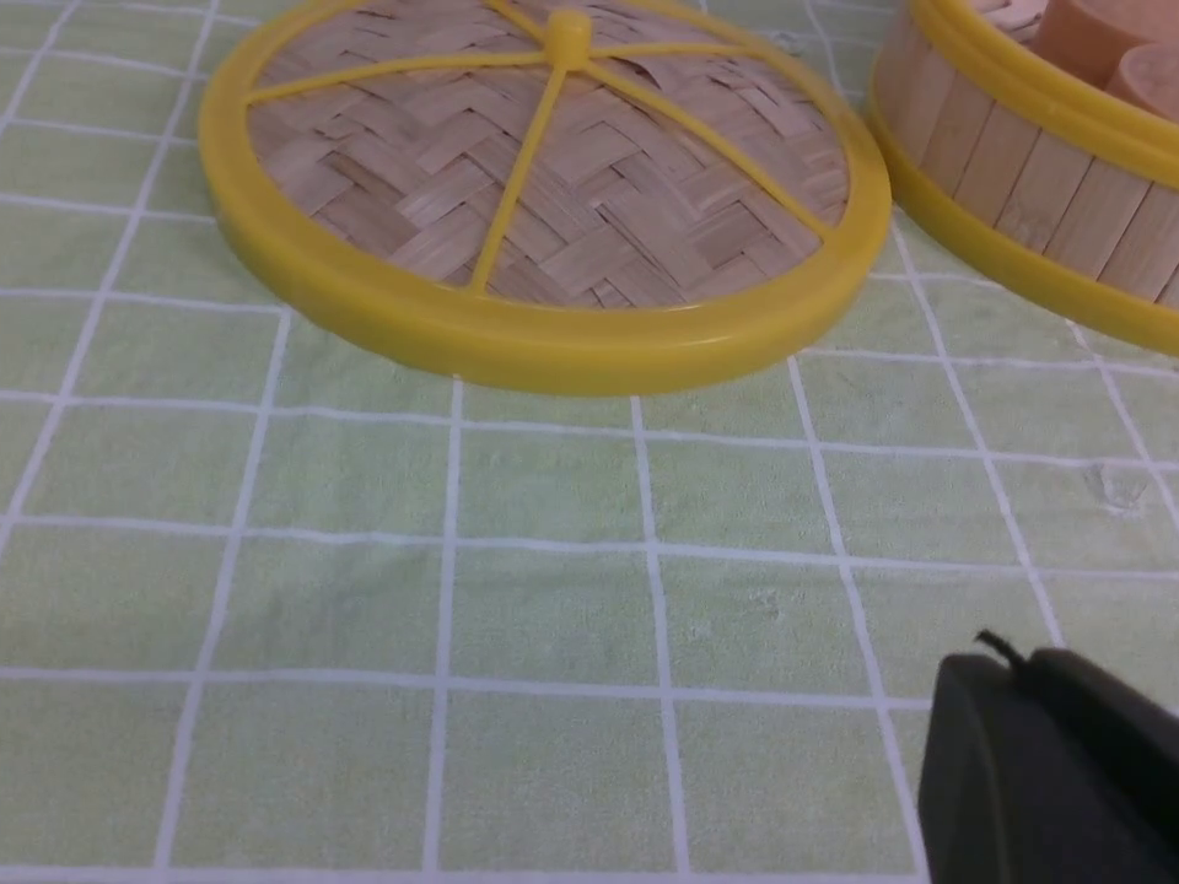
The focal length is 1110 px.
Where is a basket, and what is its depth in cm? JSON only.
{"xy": [1168, 235], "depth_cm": 32.5}
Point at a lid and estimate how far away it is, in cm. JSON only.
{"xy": [574, 161], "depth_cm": 32.5}
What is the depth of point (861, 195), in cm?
35.8
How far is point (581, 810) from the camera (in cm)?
21.4
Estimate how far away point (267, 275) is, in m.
0.31
